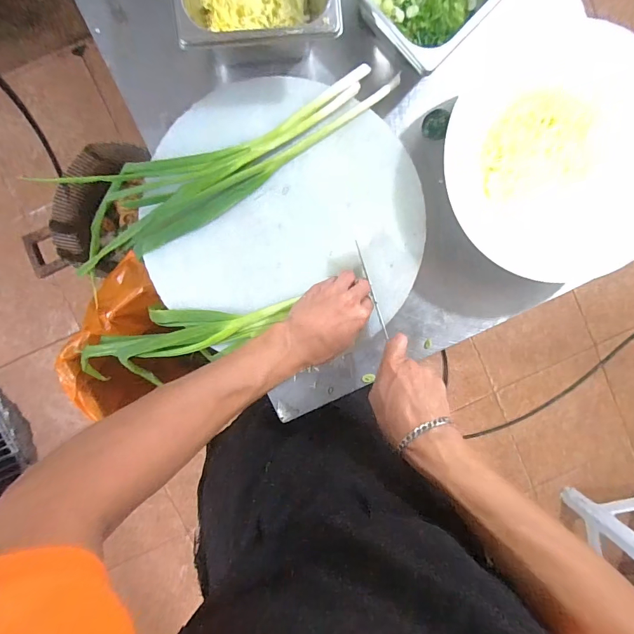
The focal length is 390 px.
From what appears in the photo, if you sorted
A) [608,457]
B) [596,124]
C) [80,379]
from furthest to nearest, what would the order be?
[608,457], [80,379], [596,124]

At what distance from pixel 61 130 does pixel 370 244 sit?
1319 millimetres

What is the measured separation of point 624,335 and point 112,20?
5.519ft

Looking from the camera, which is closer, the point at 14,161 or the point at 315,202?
the point at 315,202

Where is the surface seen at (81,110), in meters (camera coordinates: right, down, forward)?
(-0.795, -0.699, 1.312)

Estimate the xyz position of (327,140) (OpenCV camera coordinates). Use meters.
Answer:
(0.014, -0.229, 0.503)

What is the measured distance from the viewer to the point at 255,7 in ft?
1.538

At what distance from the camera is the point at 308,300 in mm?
433

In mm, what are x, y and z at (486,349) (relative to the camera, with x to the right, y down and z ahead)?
(615, 116, 1406)

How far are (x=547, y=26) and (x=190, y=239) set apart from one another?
1.740ft

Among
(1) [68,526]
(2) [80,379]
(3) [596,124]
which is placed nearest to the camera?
(1) [68,526]

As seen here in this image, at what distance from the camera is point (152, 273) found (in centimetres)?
50.1

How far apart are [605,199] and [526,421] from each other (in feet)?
3.713

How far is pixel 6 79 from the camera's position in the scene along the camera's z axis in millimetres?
1237

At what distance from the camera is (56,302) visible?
138.0cm

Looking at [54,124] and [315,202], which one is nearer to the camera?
[315,202]

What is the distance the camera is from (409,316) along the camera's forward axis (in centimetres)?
55.0

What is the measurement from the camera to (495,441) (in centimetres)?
144.3

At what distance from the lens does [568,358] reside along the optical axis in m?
1.367

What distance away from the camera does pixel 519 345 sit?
1.391m

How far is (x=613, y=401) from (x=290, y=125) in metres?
1.568

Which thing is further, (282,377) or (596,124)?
(596,124)
